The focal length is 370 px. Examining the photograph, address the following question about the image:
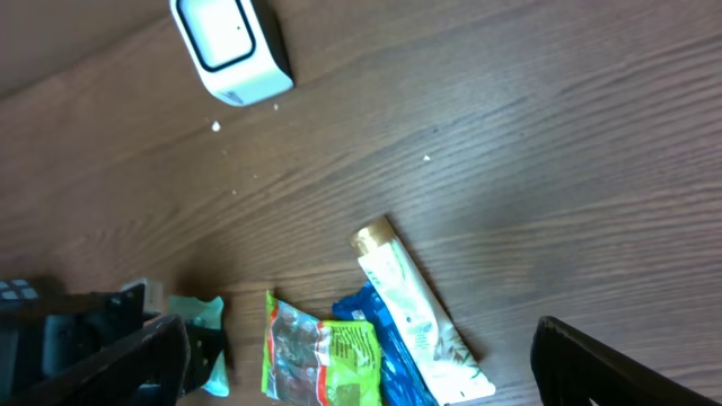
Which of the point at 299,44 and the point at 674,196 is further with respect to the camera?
the point at 299,44

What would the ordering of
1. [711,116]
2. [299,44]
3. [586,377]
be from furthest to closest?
[299,44], [711,116], [586,377]

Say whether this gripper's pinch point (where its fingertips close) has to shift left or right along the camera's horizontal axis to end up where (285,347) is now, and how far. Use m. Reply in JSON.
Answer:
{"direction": "left", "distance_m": 0.080}

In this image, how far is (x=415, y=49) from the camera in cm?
39.5

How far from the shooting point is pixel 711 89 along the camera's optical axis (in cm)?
32.0

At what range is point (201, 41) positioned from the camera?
390mm

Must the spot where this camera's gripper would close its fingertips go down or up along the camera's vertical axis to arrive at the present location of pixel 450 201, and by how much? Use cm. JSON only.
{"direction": "up", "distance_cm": 3.5}

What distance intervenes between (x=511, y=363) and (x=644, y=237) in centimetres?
17.8

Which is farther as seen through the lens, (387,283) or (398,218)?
(398,218)

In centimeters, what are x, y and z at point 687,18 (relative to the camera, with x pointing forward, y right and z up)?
(32.3, 29.3, 16.2)

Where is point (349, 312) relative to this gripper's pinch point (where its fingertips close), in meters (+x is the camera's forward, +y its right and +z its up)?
(0.304, -0.009, -0.087)

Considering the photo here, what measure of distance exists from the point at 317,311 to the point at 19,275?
538 millimetres

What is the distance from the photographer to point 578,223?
1.167 ft

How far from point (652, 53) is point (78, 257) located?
0.772 metres

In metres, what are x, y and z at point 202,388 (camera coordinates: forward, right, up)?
(0.504, -0.215, -0.260)

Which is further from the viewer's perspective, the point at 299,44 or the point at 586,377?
the point at 299,44

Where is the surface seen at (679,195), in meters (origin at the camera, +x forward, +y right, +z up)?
(0.330, 0.294, 0.005)

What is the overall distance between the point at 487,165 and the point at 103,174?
0.536 meters

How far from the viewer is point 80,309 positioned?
288mm

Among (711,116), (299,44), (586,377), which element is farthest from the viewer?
(299,44)

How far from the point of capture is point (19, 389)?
0.248 meters

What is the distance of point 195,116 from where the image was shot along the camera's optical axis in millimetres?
485

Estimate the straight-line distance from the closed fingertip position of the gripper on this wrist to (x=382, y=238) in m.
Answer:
0.281

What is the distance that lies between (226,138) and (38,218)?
1.239 ft

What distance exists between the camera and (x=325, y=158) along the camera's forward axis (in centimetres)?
43.2

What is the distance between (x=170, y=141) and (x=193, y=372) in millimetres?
299

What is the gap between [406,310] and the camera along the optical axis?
1.224 ft
